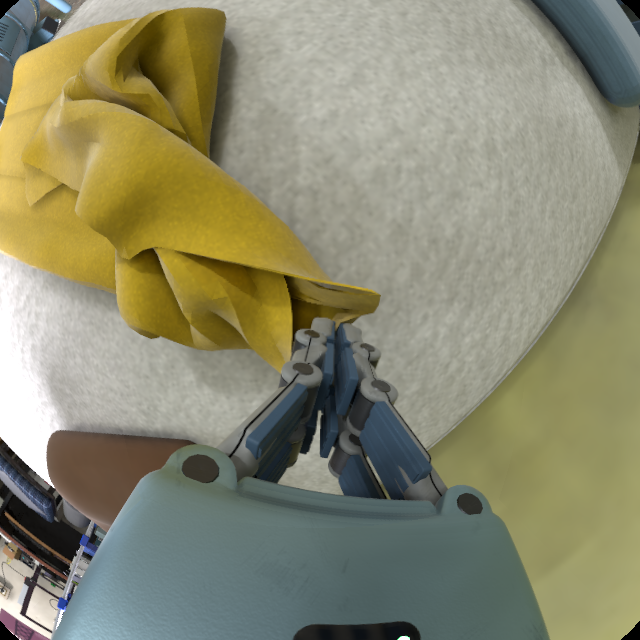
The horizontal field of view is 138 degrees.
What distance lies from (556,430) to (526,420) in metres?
0.059

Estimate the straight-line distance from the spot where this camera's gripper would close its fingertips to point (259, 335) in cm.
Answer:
5.2

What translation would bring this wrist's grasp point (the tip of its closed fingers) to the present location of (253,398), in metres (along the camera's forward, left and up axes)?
(0.122, 0.075, -0.056)

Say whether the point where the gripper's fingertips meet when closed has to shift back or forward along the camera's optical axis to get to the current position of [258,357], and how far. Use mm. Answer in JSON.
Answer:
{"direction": "forward", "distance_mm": 106}

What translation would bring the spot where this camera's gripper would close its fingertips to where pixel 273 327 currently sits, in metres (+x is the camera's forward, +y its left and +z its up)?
(0.021, 0.034, 0.023)

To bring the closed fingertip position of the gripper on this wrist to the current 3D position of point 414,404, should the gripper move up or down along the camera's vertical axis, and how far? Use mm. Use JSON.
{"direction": "down", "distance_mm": 72}

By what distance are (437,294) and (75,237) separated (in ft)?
1.200

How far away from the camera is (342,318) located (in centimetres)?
15.9

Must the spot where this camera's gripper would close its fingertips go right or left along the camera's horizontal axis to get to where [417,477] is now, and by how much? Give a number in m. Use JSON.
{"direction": "right", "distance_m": 0.022}

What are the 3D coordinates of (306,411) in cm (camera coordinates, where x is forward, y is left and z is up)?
(9.2, 0.5, -3.3)

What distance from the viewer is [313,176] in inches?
7.59

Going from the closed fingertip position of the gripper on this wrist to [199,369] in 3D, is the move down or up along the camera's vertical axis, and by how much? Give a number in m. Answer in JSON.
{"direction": "down", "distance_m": 0.023}

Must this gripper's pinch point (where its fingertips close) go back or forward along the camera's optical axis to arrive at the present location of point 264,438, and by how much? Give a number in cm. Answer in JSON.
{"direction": "back", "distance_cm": 8.7}

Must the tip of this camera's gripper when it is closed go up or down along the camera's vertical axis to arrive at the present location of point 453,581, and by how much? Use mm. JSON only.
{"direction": "down", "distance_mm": 18}

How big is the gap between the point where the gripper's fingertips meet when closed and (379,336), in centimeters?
12.2

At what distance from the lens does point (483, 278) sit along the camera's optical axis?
0.240 m

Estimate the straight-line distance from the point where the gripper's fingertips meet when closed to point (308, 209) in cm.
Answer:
13.2

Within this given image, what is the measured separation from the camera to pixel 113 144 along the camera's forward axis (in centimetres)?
10.4

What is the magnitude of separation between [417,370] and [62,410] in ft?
1.728

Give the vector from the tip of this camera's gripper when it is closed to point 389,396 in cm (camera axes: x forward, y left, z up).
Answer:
(-5.7, -2.0, 0.1)
